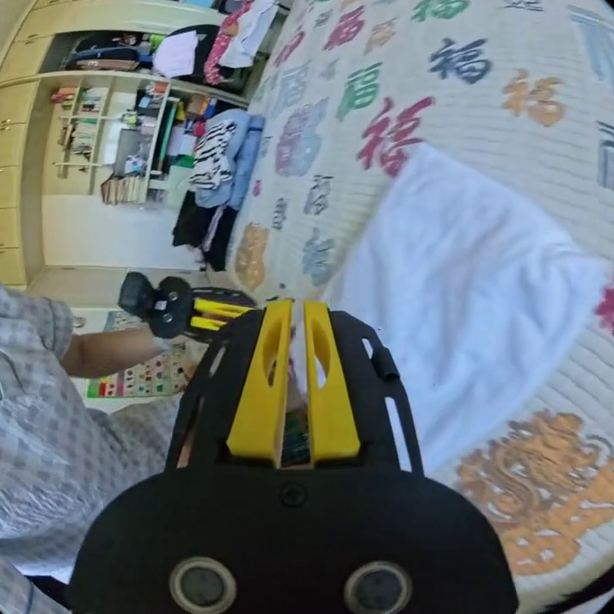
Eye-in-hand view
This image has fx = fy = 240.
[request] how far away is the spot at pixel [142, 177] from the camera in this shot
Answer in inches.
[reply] 64.5in
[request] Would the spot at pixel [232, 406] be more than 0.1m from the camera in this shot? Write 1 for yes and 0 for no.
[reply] 0
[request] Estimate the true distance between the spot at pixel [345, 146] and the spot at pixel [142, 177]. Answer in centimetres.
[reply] 220.4cm
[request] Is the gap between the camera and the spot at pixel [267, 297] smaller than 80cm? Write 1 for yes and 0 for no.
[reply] 1
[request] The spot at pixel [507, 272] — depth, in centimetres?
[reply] 14.0cm
